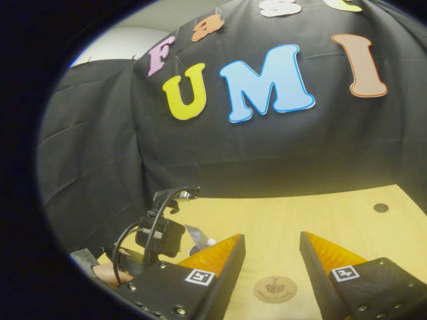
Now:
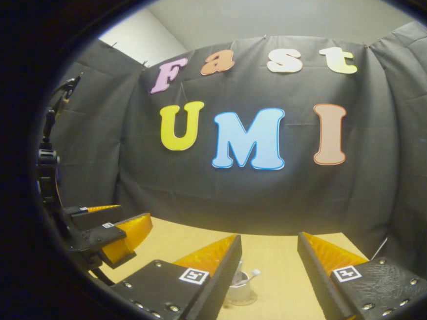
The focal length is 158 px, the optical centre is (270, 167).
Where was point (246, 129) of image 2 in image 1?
[258, 72]
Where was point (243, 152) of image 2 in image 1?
[262, 97]
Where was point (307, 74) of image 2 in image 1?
[310, 13]
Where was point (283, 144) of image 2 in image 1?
[307, 79]
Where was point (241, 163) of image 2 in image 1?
[262, 110]
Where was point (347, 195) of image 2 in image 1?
[398, 135]
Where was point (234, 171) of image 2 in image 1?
[256, 121]
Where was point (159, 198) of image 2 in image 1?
[184, 174]
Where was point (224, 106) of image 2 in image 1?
[227, 59]
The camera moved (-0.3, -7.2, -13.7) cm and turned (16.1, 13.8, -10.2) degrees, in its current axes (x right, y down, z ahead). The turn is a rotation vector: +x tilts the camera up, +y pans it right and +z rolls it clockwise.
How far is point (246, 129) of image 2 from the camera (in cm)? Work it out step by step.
In image 1: (258, 72)
Lens distortion: too large to triangulate
Depth by eye ≈ 74.5 cm
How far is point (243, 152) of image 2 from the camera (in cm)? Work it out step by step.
In image 1: (262, 97)
Lens distortion: too large to triangulate
Depth by eye ≈ 73.7 cm
